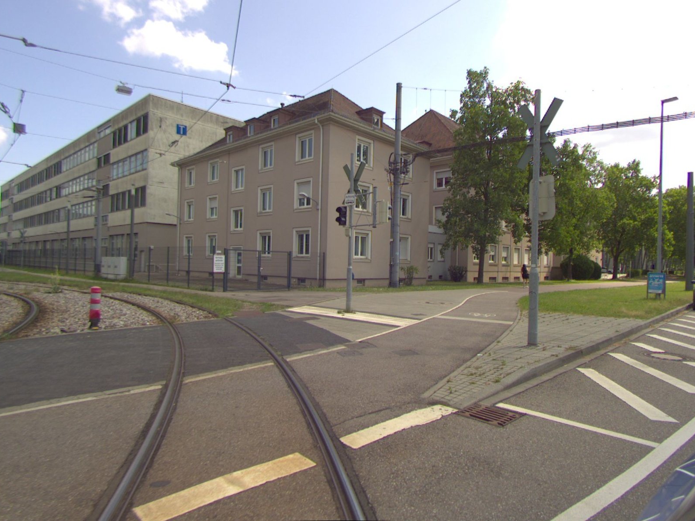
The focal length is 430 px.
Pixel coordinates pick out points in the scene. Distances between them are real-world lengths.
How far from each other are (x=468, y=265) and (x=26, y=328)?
37.9 metres

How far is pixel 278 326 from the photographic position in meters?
9.62

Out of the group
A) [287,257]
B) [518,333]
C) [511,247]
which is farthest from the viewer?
[511,247]

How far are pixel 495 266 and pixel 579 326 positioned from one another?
123 ft

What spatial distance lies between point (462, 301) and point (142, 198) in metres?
40.0

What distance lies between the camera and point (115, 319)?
9960 millimetres

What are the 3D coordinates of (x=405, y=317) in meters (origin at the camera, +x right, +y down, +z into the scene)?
(1.50, 1.43, 11.31)

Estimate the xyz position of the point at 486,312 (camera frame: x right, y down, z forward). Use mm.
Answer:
(4198, 1507, 13076)

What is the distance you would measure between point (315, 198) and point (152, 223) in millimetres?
26053

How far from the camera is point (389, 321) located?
10.6 metres

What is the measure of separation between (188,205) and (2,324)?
30.9 metres

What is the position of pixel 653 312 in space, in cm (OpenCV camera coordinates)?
(952, 157, 1355)

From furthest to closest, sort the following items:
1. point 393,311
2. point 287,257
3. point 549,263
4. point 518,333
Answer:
1. point 549,263
2. point 287,257
3. point 393,311
4. point 518,333

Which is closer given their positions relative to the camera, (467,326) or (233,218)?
(467,326)

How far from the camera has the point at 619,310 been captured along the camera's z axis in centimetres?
1346

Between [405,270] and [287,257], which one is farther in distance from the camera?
[405,270]

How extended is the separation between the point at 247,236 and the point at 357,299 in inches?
691

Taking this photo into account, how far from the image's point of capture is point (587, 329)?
9.59m

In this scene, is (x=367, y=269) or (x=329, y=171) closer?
(x=329, y=171)

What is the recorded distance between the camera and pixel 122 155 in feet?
162

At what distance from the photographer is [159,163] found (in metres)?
45.3

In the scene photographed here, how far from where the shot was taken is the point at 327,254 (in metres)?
25.8

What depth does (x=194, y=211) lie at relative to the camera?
37.2 meters
